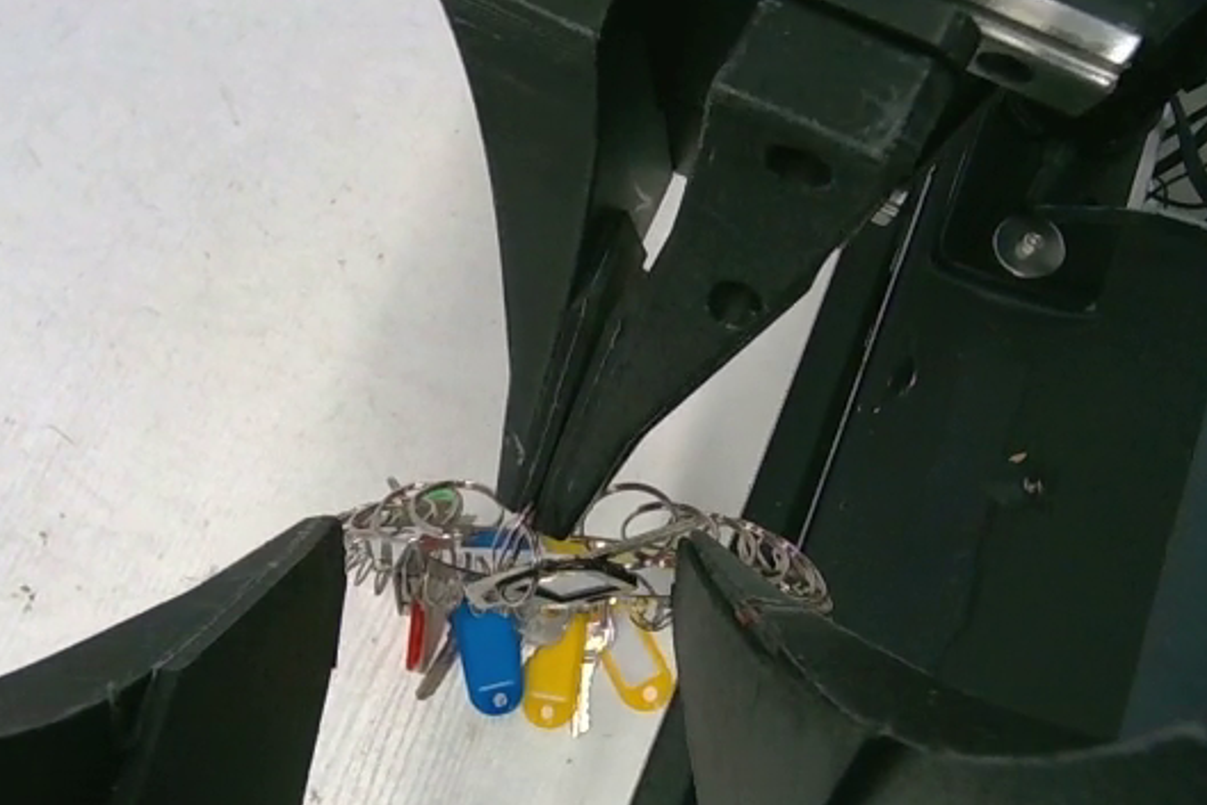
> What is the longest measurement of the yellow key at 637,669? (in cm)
3.7
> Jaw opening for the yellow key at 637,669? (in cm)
2.3
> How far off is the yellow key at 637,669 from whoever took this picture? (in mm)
359
